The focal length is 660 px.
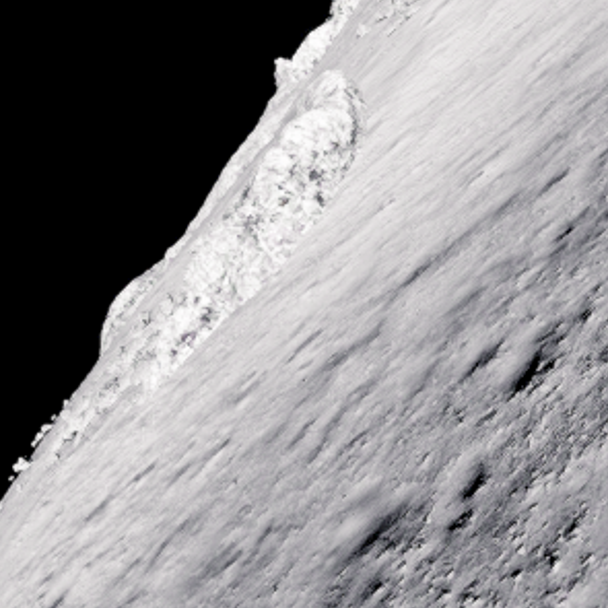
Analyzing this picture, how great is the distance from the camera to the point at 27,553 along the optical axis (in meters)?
21.0

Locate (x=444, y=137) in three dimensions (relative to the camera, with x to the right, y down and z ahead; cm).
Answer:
(395, -471, 1792)

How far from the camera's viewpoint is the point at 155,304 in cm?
3030

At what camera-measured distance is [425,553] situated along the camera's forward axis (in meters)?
6.05

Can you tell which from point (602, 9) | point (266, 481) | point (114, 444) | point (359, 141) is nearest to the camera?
point (266, 481)

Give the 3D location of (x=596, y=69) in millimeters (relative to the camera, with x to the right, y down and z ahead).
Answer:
(6076, -4884, 12947)

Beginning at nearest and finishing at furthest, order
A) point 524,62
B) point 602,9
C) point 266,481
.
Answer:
point 266,481
point 602,9
point 524,62

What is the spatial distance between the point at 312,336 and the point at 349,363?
9.71 feet

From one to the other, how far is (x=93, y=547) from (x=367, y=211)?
10.9m

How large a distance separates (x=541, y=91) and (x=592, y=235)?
319 inches

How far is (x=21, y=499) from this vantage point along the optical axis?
2681cm

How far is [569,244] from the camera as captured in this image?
27.2ft

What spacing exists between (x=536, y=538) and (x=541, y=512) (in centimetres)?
25

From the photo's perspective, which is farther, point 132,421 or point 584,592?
point 132,421

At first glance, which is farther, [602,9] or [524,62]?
[524,62]

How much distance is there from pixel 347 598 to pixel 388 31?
2806 cm

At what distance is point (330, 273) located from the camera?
17.1 m

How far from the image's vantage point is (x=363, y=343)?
12.0 m

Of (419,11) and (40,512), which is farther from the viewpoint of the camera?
(419,11)

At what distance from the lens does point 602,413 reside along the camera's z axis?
17.8 feet

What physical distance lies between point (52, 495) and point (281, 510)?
16.1 m

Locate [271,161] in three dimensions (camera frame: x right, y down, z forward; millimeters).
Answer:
(-1036, -4731, 21498)

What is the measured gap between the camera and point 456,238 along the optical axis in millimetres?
12197
